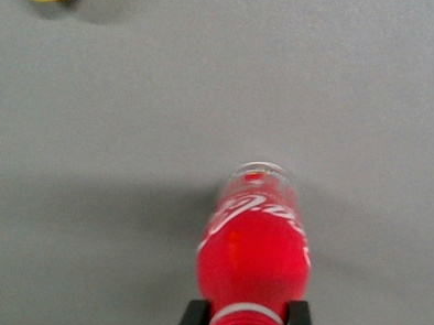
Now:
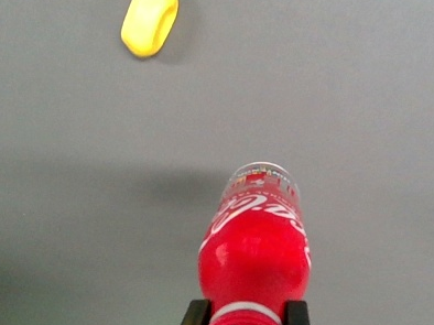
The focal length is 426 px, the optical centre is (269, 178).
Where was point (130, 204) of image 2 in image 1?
[42, 276]
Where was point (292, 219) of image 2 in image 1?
moved
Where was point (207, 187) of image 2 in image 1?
[177, 246]
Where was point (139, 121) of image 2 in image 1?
[49, 129]
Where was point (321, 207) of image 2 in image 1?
[378, 277]
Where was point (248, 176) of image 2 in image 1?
moved
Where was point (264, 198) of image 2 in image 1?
moved
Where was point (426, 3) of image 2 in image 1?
out of view
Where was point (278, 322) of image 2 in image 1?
moved
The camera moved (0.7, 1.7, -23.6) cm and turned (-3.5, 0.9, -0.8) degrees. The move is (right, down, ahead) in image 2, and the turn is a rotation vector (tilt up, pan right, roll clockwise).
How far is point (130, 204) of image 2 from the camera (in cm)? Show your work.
Match in image 1: (42, 276)
Lens distortion: small
Without the rotation = (42, 276) rotated by (3.5, -0.9, 0.8) degrees = (35, 246)
Parallax in x = 35 - 130 = -95 px
Pixels from centre = 35 - 269 = -234 px
Depth = (focal length * move right - pixels from centre * move ahead) / parallax = (426 * 0.7 - (-234) * (-23.6)) / (-95) = (298.2 - 5522.4) / (-95) = -5224.2 / (-95) = 55.0 cm
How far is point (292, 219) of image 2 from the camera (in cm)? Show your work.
Match in image 1: it moved, so can't triangulate
Depth by eye ~ 19.1 cm
